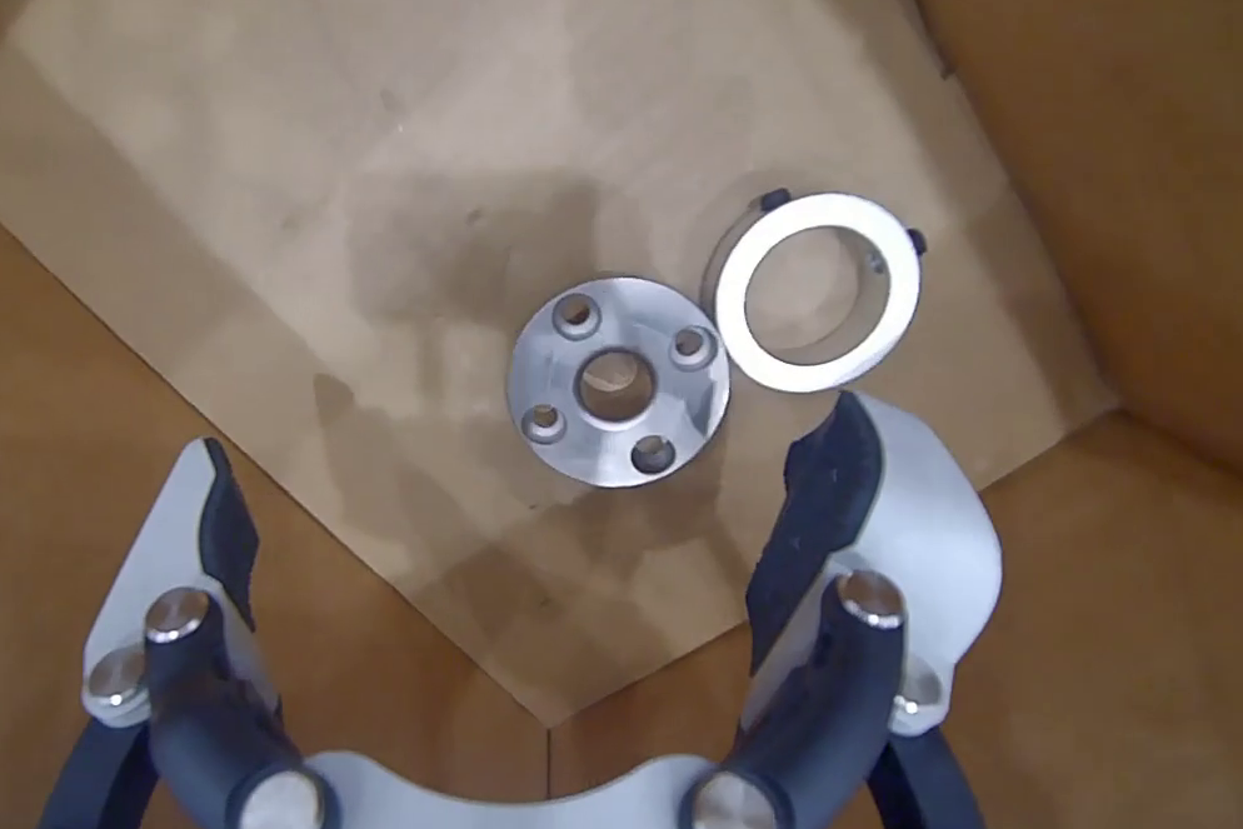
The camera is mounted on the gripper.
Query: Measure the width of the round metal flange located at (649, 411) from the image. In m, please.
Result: 0.06
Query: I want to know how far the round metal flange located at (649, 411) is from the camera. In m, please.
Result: 0.15
